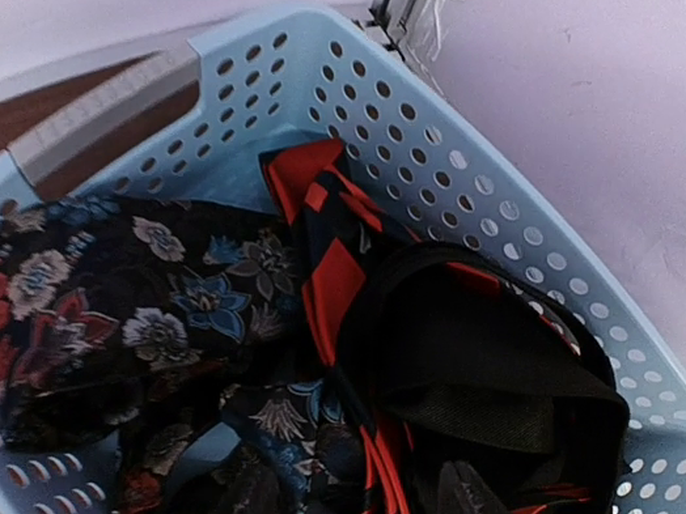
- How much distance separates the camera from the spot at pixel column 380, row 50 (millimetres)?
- 173 millimetres
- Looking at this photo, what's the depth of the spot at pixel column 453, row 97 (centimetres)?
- 33.8 centimetres
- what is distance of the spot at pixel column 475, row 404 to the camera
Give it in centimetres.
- 17.7 centimetres
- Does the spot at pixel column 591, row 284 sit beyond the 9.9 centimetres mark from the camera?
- Yes
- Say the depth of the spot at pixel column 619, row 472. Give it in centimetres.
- 13.9 centimetres
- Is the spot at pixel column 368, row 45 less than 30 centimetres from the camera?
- Yes
